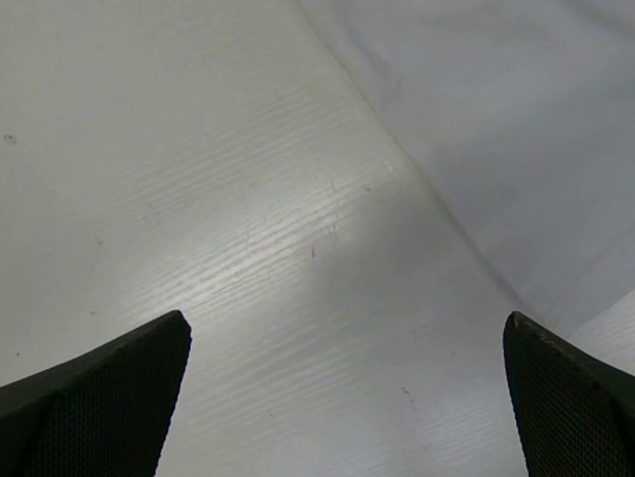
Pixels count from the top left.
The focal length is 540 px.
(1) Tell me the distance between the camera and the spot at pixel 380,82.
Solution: about 32.0 cm
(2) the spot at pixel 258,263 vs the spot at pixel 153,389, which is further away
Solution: the spot at pixel 258,263
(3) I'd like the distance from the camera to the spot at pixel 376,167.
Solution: about 32.2 cm
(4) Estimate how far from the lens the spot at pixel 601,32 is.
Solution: about 30.5 cm
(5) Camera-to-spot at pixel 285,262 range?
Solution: about 32.9 cm
